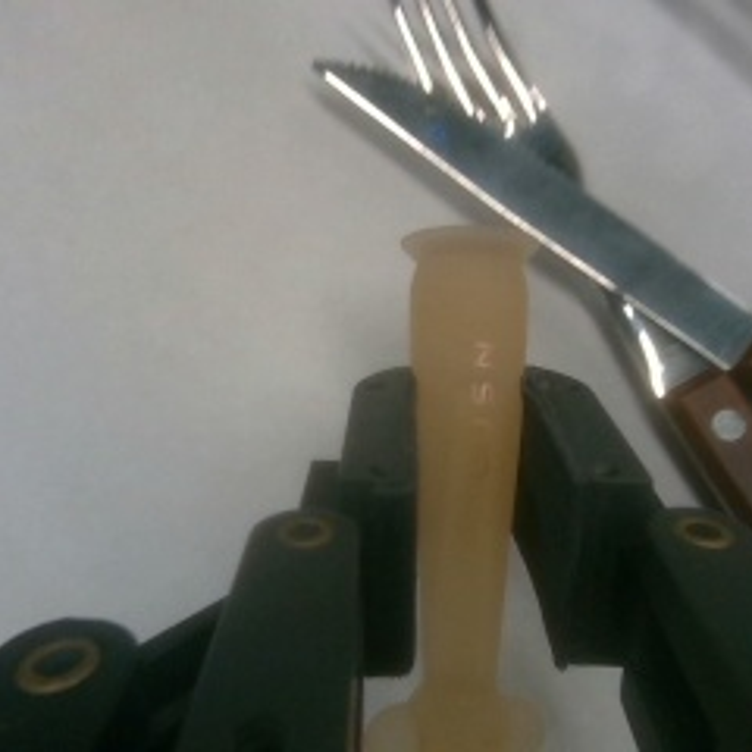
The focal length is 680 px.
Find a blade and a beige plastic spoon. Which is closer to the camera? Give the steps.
Blade: pixel (537, 198), depth ≈ 13.8 cm
Beige plastic spoon: pixel (468, 283), depth ≈ 8.4 cm
Comparison: 8.4 < 13.8
Answer: beige plastic spoon
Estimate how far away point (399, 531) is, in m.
0.070
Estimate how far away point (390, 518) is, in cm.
6.9
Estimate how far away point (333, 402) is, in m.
0.136
